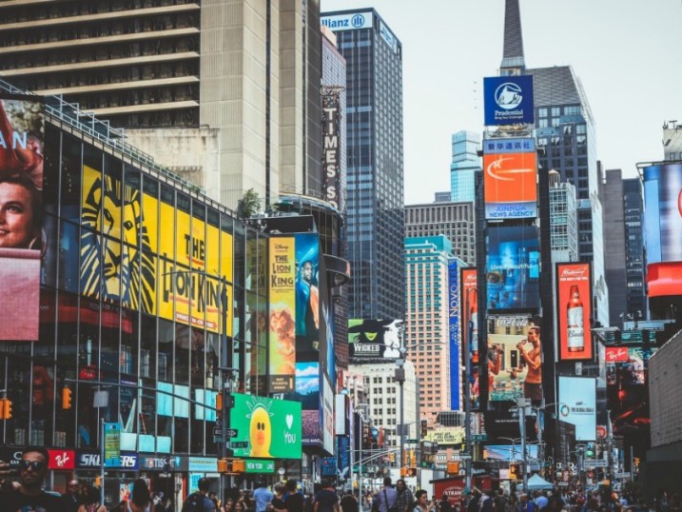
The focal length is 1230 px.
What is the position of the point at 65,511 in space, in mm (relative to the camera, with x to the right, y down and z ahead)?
(-2520, 2336, 11399)

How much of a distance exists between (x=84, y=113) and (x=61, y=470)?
951 inches

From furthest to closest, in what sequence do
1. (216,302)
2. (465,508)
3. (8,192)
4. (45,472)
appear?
(216,302), (8,192), (465,508), (45,472)

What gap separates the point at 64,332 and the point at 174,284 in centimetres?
1287

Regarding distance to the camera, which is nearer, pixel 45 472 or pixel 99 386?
pixel 45 472

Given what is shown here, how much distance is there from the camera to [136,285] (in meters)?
63.4

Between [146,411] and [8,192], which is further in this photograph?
[146,411]

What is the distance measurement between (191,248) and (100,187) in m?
12.1

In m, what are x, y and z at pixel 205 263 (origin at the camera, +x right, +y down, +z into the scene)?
(-7.88, 0.42, 72.43)

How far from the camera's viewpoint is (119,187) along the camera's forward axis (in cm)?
6153

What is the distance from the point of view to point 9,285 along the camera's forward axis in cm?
5113

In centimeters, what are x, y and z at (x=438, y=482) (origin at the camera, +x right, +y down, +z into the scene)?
(558, 1287, 7007)

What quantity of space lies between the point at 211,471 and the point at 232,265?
13.6 meters

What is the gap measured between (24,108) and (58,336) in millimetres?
10260

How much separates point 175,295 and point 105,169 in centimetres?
1070

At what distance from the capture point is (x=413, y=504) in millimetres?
30700

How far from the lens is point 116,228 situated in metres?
61.1

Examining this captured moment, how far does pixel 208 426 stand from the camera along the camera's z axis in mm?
71542

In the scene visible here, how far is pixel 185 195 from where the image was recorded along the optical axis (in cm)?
7034

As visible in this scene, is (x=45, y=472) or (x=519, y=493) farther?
(x=519, y=493)

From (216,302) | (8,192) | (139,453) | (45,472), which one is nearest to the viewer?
(45,472)

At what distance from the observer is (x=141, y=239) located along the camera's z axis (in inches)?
2521

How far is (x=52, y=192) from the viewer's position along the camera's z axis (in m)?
55.3
